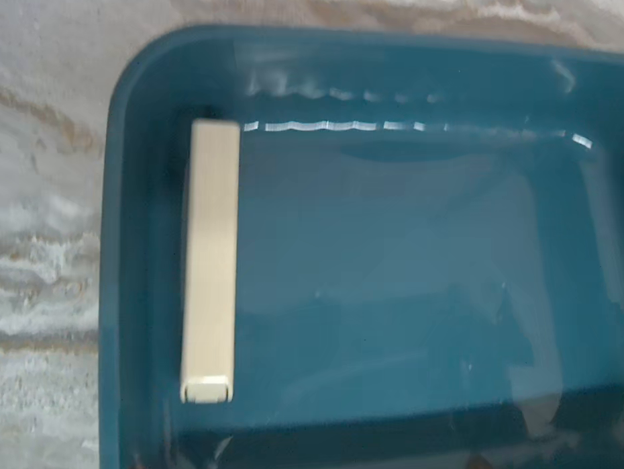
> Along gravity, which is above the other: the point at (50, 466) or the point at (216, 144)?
It's the point at (216, 144).
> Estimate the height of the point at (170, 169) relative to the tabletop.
Its height is 1.8cm.
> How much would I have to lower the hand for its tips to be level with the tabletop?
The drop is 17.5cm.
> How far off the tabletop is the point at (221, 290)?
Its height is 3.7cm.
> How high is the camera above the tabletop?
The camera is at 27.6cm.
